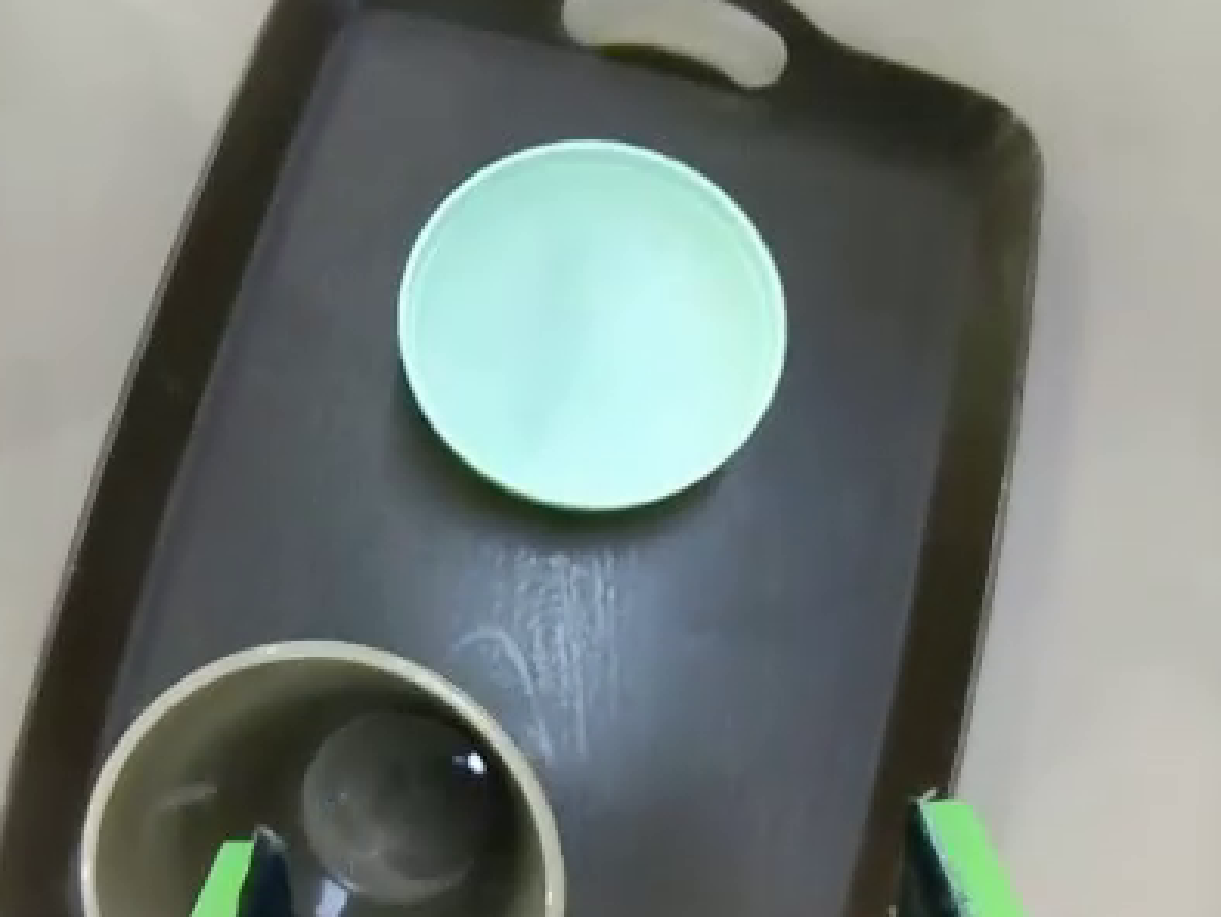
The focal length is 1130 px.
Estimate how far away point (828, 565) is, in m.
0.366
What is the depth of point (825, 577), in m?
0.365
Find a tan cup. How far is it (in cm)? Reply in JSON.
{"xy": [404, 800], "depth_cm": 33.8}
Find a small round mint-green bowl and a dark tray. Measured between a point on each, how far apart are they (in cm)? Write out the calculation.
Small round mint-green bowl: at (590, 289), depth ≈ 33.5 cm
Dark tray: at (726, 667), depth ≈ 35.7 cm
Offset in the image plane ≈ 12.6 cm
Depth offset = 35.7 - 33.5 = 2.2 cm
Total distance = √(offset in the image plane² + depth offset²) = √(12.6² + 2.2²) = 12.8 cm
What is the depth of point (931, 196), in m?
0.398
